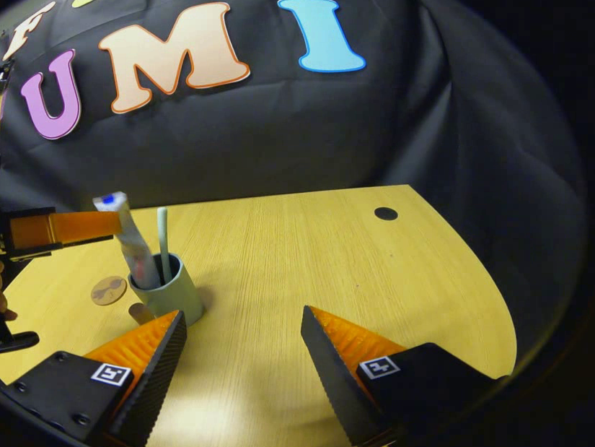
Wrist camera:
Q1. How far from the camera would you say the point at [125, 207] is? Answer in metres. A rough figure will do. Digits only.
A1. 0.18

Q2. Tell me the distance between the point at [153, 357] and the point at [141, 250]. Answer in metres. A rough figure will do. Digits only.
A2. 0.17

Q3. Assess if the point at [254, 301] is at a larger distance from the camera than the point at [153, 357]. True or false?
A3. True.

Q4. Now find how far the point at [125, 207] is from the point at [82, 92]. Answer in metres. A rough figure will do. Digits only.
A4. 0.57

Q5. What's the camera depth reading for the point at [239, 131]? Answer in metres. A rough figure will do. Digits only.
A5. 0.50

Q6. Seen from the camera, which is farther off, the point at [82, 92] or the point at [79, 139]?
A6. point at [79, 139]

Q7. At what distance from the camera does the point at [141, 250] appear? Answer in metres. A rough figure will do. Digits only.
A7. 0.20

